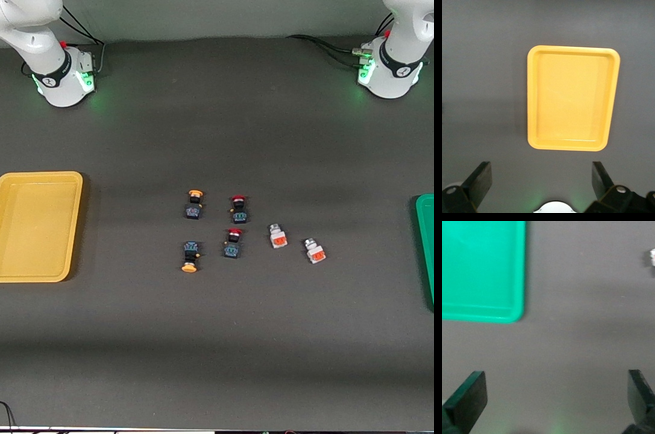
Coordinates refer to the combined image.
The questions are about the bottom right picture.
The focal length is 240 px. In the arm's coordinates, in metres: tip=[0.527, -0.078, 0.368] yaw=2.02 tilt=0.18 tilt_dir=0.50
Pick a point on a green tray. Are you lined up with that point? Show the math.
Green tray: at (452, 235)
Where the gripper would land: (566, 278)
Offset right in the image ≈ -0.229 m
Offset up in the image ≈ 0.097 m
Image right, in the arm's axes = (cos(yaw), sin(yaw)) = (cos(2.02), sin(2.02)) = (-0.434, 0.901)
Image up, in the arm's axes = (-sin(yaw), cos(yaw)) = (-0.901, -0.434)
Move = offset right × image right + offset up × image up = -0.229 × (-0.434, 0.901) + 0.097 × (-0.901, -0.434) = (0.012, -0.248) m
Goal = tip + move = (0.527, -0.078) + (0.012, -0.248) = (0.539, -0.326) m
Distance to move = √(0.012² + (-0.248)²) = 0.248 m
Lined up (within 0.02 m)? 0.248 ≥ 0.02, so no
